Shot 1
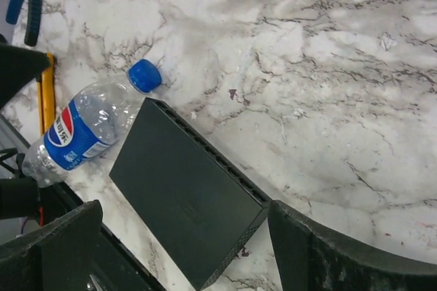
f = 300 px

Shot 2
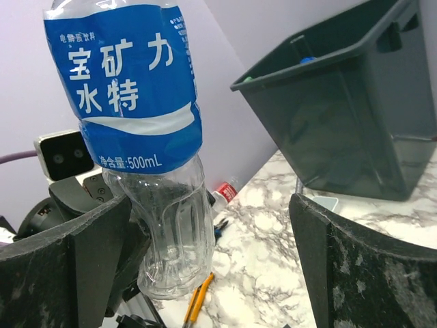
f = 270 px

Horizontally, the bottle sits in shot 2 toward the left.
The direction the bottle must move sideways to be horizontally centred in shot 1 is right.
